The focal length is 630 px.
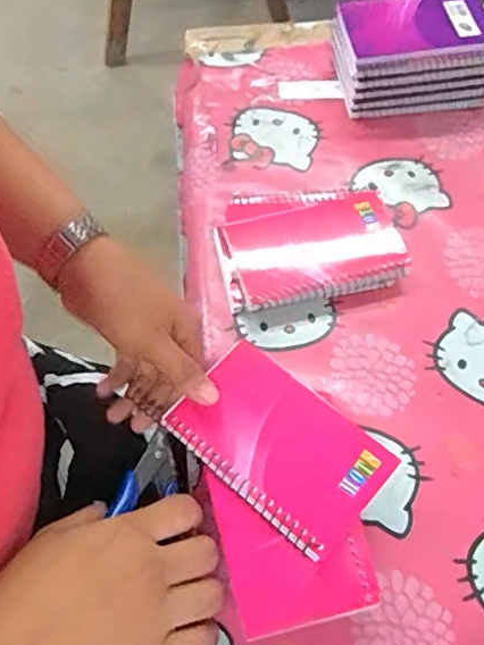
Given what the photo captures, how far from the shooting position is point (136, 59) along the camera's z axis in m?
1.723

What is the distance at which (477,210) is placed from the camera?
549 millimetres

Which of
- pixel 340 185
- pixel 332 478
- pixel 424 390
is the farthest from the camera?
pixel 340 185

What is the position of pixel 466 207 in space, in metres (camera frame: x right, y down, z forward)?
(0.190, -0.098, 0.550)

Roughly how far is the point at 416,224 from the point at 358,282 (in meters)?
0.088

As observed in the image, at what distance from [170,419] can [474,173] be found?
35.9 centimetres

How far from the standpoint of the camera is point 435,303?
50.6 centimetres

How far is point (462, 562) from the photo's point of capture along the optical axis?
0.408 meters

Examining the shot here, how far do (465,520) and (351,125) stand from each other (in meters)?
0.368

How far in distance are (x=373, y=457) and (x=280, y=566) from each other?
8.9 centimetres

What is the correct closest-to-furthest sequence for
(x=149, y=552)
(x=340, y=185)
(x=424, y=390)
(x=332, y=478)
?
(x=149, y=552) → (x=332, y=478) → (x=424, y=390) → (x=340, y=185)

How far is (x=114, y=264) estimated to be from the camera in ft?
1.313

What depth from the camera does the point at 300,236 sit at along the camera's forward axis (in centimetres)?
52.4

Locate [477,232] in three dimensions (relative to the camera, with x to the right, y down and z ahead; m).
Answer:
(0.194, -0.074, 0.535)

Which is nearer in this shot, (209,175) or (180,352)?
(180,352)

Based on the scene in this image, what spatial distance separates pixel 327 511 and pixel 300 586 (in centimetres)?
4.6

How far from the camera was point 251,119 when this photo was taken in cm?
59.7

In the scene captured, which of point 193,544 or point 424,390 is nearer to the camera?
point 193,544

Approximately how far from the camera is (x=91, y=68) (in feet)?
5.625

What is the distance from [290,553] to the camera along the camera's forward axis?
37.6 centimetres

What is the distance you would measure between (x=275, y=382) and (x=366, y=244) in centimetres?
15.9

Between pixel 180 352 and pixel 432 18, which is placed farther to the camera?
pixel 432 18

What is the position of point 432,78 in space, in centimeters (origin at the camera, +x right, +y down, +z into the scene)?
(17.1, -22.0, 58.5)
